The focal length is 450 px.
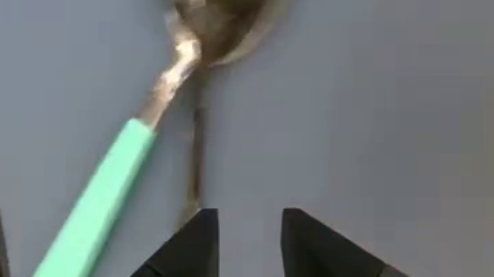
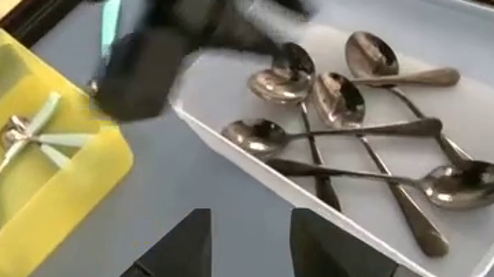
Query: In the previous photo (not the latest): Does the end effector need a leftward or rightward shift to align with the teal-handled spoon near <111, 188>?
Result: Left
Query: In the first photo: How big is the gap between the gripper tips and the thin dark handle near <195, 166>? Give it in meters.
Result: 0.057 m
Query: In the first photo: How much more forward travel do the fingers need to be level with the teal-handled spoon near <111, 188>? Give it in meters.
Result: 0.054 m
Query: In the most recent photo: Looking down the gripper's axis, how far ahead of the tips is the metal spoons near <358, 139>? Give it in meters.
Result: 0.247 m
